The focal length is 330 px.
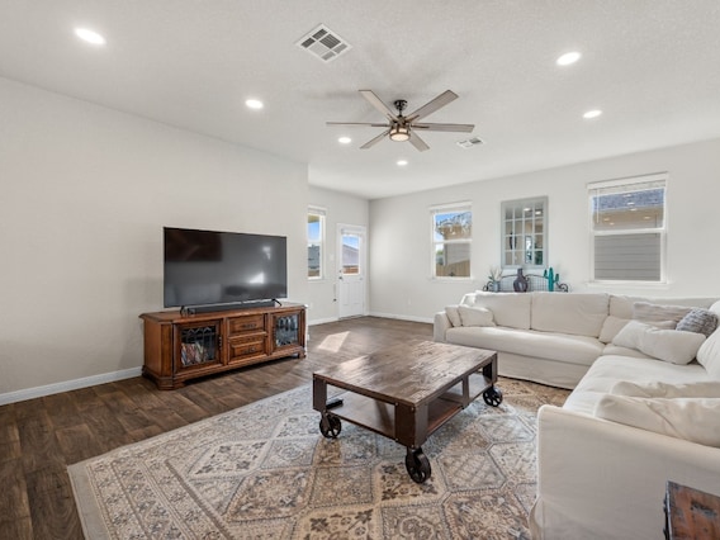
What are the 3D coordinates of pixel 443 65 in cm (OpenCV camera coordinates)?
(65, -160, 259)

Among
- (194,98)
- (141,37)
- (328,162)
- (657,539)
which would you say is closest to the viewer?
(657,539)

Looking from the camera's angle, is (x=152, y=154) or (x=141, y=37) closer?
(x=141, y=37)

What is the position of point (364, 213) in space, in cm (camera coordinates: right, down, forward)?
(12, -131, 775)

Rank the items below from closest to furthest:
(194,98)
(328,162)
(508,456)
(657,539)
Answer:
(657,539)
(508,456)
(194,98)
(328,162)

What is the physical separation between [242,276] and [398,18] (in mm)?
2970

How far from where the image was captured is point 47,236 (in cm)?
311

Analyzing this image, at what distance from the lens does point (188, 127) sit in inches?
152

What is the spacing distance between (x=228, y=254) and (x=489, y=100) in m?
3.15

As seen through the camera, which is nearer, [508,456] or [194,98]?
[508,456]

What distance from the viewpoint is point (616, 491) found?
115 centimetres

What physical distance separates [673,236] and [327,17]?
16.7ft

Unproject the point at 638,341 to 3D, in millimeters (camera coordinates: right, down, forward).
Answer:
(2332, 599, 2717)

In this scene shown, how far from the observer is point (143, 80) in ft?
9.51

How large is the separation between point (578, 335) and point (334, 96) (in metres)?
3.39

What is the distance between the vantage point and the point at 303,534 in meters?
1.47

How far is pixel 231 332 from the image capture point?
365 centimetres

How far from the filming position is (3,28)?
7.60 feet

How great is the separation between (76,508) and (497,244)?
596 cm

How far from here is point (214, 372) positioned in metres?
3.51

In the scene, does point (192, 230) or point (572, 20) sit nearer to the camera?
point (572, 20)

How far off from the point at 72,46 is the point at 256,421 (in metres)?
3.03

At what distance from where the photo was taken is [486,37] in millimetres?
2265
